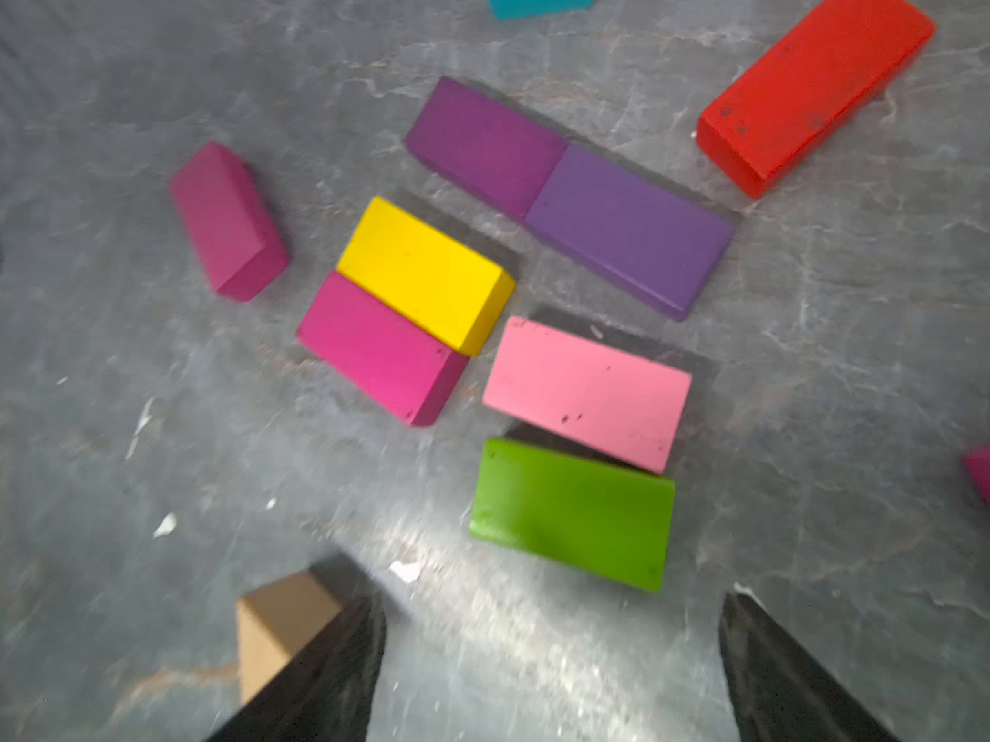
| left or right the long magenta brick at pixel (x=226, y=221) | left |
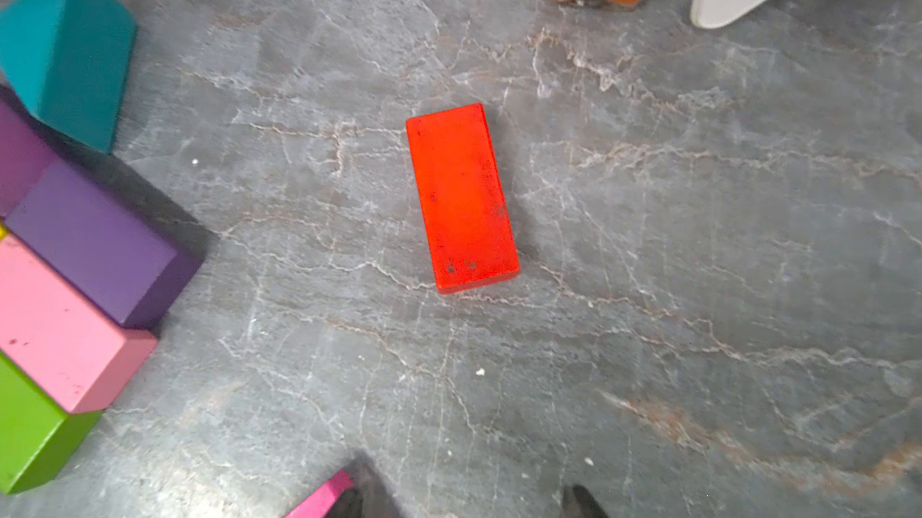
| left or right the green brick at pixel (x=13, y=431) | left |
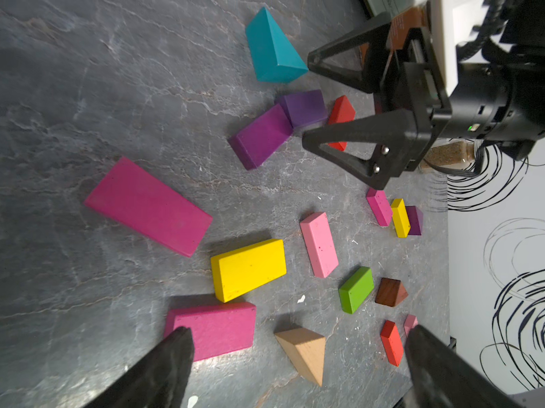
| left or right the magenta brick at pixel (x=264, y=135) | left |
